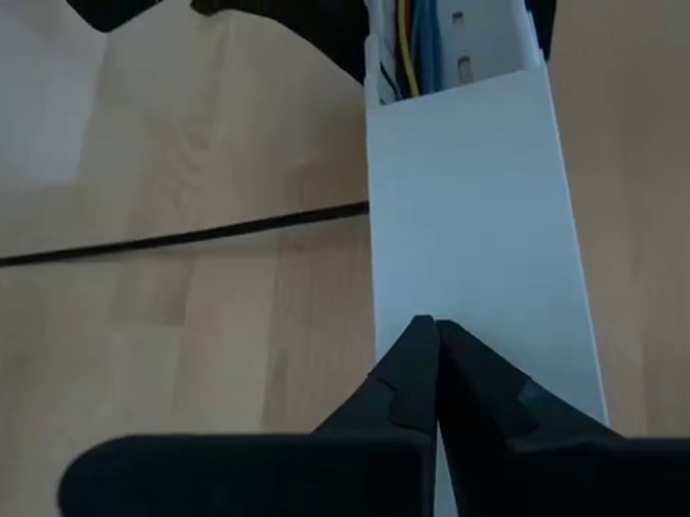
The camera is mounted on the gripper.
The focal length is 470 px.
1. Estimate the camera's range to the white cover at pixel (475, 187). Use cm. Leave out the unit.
11.1
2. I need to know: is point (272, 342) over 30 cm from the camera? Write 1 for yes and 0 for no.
0
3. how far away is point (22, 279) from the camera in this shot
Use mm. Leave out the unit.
260
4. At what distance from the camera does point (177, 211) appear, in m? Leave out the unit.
0.228
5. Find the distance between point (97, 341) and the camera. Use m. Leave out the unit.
0.228
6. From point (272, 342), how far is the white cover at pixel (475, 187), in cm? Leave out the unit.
11.2
